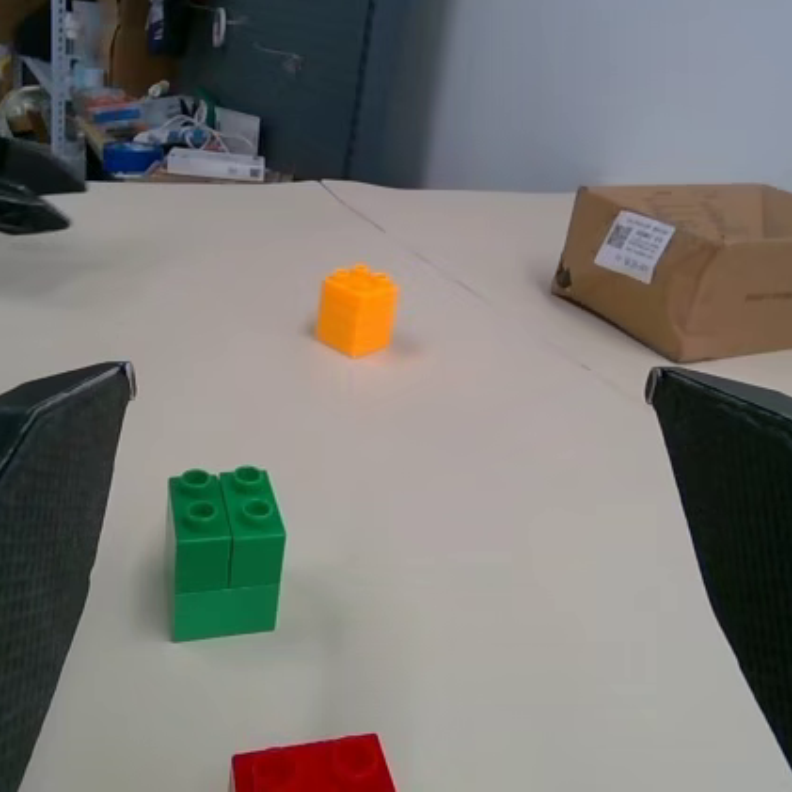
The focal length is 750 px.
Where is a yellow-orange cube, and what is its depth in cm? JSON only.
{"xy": [358, 311], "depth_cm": 40.1}
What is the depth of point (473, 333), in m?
0.466
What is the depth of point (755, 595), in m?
0.076
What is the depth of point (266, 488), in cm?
23.2
